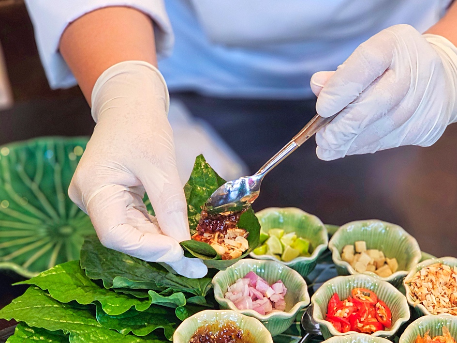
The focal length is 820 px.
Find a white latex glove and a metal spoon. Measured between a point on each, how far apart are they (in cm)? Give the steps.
White latex glove: pixel (134, 169), depth ~ 64.7 cm
Metal spoon: pixel (252, 183), depth ~ 65.8 cm
Offset across the image ~ 9.4 cm
Depth offset = 65.8 - 64.7 = 1.1 cm
Straight-line distance = sqrt(offset across the image**2 + depth offset**2) = sqrt(9.4**2 + 1.1**2) = 9.5 cm
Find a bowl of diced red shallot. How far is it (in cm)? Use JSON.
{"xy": [262, 292], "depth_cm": 64.8}
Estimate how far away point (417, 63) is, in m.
0.647
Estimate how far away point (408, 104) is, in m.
0.659
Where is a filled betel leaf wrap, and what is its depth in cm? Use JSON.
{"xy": [195, 207], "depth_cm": 67.9}
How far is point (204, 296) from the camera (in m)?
0.644
